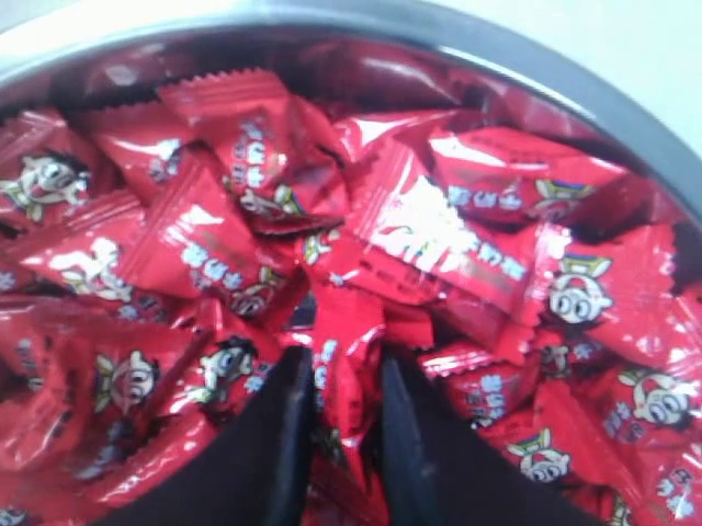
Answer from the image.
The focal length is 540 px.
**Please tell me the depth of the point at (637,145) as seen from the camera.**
0.099 m.

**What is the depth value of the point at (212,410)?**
0.117 m.

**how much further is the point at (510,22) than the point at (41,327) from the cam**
0.024 m.

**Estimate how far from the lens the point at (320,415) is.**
0.103 m.

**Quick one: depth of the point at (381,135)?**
0.112 m.

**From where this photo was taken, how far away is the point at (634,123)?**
0.099 m.

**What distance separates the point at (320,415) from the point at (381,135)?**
0.057 m.

